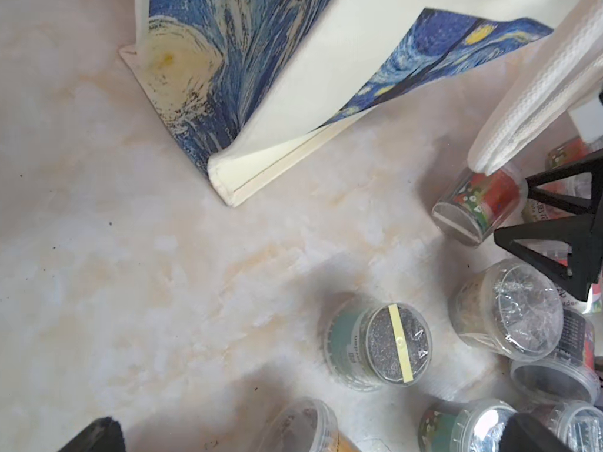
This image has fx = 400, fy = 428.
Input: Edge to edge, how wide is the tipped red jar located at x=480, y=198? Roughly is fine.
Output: approximately 53 millimeters
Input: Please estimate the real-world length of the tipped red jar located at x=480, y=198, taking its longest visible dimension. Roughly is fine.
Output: approximately 90 millimeters
